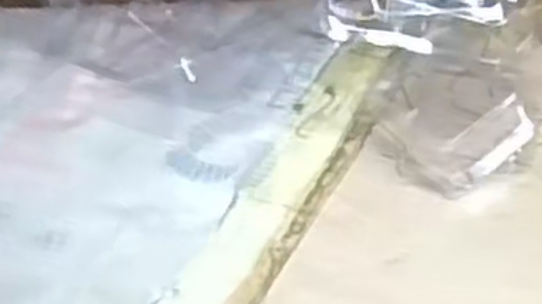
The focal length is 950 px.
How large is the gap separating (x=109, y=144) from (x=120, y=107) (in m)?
0.033

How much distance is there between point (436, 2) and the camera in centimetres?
56.9

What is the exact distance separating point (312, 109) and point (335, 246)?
0.356ft

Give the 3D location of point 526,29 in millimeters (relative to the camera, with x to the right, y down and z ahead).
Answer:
(156, -76, 570)

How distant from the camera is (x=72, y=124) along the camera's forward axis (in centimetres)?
53.7

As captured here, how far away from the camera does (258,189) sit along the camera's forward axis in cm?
49.4

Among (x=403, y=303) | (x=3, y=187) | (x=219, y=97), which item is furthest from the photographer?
(x=219, y=97)

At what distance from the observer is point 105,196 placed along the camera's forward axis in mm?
494

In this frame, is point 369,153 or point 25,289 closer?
point 25,289

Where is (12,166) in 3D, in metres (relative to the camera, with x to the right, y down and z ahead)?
(-0.131, 0.008, 0.514)

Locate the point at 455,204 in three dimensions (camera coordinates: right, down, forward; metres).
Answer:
(0.092, 0.026, 0.467)

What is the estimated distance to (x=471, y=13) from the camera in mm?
565

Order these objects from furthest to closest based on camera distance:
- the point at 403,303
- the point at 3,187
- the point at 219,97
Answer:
the point at 219,97 → the point at 3,187 → the point at 403,303

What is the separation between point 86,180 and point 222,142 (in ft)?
0.238

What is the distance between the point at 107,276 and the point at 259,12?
0.200m

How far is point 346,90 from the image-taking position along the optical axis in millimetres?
549

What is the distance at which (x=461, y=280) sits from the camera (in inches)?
17.15

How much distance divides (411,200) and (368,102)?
84 mm

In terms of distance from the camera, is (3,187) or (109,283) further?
(3,187)

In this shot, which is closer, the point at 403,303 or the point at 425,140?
the point at 403,303

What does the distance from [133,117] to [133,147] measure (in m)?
0.026

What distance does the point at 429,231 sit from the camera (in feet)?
1.500

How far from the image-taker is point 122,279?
0.454 metres
